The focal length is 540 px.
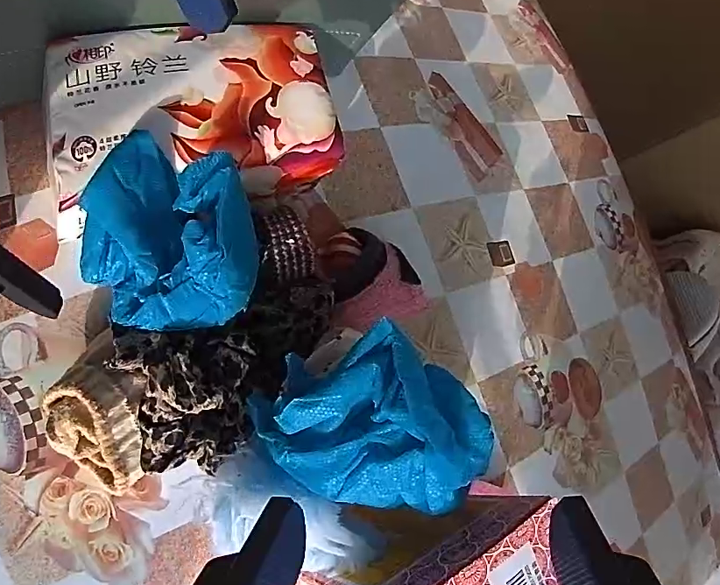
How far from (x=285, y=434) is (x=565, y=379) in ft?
0.97

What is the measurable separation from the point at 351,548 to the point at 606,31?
0.80 metres

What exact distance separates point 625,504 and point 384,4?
0.44m

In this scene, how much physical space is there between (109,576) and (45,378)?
0.10 meters

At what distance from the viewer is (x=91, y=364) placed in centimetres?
22.6

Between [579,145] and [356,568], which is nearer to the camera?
[356,568]

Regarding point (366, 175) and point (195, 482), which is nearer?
point (195, 482)

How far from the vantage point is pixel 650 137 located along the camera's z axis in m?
0.61

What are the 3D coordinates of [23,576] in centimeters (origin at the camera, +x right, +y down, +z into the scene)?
(-17.4, 13.1, 20.4)

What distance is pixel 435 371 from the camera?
18.3 centimetres

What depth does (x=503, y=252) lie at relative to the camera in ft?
1.35

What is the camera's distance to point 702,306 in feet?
1.69

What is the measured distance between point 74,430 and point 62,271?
0.316 ft

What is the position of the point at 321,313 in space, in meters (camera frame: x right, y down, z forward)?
(-0.019, 0.010, 0.268)

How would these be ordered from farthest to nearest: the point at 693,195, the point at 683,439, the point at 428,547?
1. the point at 693,195
2. the point at 683,439
3. the point at 428,547

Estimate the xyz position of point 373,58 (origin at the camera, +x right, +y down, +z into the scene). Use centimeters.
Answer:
(0.6, -18.7, 40.4)

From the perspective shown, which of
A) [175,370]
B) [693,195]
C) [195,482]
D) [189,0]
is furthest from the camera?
[693,195]

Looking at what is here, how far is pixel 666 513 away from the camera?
429 mm

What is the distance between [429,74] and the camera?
42.8 cm

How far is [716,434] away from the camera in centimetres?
54.0

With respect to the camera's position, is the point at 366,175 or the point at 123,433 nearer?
the point at 123,433

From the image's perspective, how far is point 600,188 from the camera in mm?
492

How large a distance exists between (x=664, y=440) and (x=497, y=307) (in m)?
0.24
